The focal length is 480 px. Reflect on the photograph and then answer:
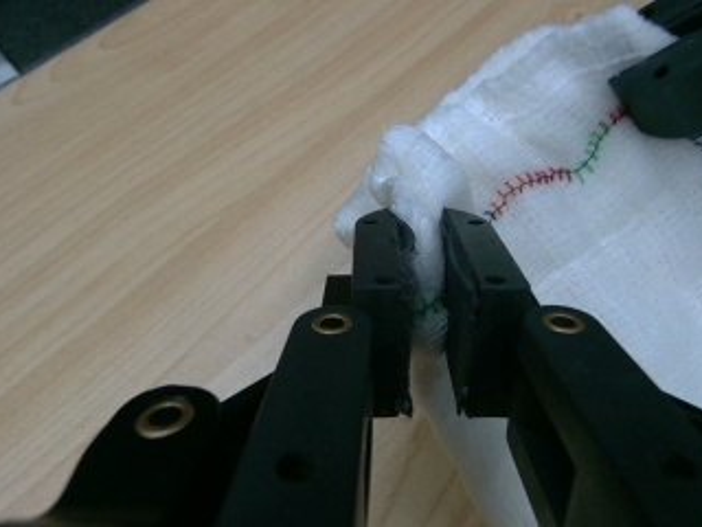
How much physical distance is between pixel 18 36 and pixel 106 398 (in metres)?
1.702

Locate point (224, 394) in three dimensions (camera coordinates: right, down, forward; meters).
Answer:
(-0.039, 0.040, 0.150)

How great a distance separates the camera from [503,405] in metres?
0.079

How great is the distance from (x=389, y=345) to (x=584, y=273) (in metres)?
0.062

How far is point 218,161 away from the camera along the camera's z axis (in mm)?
197

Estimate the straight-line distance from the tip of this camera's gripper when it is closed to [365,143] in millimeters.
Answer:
95

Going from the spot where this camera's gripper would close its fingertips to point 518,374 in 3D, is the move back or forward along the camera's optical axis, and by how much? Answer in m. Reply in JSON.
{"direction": "back", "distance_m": 0.035}

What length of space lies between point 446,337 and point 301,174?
0.114 m

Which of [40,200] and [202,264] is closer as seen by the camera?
[202,264]

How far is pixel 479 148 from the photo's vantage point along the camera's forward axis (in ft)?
0.355

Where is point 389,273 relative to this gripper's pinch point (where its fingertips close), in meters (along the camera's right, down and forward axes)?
(-0.007, 0.006, -0.030)

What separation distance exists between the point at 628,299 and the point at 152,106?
205 millimetres

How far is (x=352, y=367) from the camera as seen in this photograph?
62 mm

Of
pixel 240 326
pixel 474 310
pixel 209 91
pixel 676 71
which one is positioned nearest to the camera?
pixel 474 310

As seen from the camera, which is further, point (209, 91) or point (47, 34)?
point (47, 34)

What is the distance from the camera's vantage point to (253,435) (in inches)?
2.06

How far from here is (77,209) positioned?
195mm

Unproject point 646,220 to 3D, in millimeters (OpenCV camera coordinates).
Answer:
(79, -12, 122)

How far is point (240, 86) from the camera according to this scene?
0.218 metres

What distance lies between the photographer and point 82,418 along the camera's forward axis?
0.153 m

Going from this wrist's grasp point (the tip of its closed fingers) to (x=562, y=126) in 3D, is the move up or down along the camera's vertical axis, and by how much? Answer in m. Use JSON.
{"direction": "up", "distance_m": 0.029}

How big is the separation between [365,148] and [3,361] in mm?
147

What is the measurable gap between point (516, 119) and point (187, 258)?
0.402ft

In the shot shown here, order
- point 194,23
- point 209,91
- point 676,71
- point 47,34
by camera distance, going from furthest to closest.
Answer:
point 47,34, point 194,23, point 209,91, point 676,71

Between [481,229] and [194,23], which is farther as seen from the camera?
[194,23]

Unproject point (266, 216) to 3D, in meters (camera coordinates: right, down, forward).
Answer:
(-0.031, -0.018, 0.181)

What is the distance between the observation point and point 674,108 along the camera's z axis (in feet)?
0.330
